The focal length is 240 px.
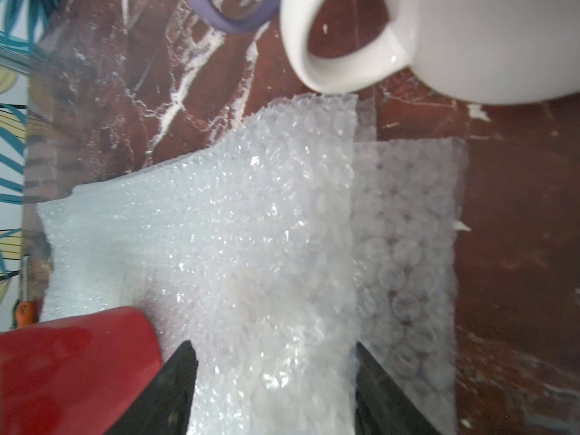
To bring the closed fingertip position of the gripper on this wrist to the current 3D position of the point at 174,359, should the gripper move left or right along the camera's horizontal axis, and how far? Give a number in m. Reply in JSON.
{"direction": "left", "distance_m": 0.031}

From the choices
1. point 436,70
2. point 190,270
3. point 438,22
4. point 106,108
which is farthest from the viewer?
point 106,108

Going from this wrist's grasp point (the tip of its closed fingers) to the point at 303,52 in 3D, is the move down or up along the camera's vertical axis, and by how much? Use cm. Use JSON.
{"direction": "up", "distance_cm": 9.7}

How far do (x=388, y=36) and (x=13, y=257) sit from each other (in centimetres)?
79.7

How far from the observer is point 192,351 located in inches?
3.51

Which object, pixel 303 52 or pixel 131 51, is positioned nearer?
pixel 303 52

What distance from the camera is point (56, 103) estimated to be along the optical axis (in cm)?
37.5

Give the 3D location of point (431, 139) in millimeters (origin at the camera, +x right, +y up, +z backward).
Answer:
(55, 29, -101)

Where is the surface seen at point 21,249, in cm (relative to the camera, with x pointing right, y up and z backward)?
(-55.8, -6.3, -45.8)

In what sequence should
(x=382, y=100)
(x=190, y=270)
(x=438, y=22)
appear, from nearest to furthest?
(x=438, y=22) → (x=382, y=100) → (x=190, y=270)

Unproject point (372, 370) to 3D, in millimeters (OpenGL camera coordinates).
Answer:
(25, -45, -80)

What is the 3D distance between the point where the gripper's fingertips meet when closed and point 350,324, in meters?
0.044

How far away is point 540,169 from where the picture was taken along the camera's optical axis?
0.293 feet

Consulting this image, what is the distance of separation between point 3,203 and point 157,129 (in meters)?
0.601

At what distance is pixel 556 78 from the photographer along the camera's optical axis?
0.246 feet

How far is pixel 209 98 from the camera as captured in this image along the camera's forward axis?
0.176m

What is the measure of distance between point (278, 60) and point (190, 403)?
0.541 feet

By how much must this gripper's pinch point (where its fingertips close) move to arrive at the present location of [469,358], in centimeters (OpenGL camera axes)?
(7.3, 0.1, -0.1)

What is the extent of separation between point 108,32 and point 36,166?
327 millimetres

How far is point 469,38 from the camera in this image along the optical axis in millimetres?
68

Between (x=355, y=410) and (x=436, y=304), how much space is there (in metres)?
0.048

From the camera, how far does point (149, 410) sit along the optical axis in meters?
0.061

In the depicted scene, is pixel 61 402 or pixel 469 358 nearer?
pixel 469 358

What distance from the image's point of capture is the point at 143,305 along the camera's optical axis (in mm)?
190

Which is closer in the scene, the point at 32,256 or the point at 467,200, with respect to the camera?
the point at 467,200

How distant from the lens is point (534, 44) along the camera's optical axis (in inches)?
2.53

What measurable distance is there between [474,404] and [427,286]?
0.130 ft
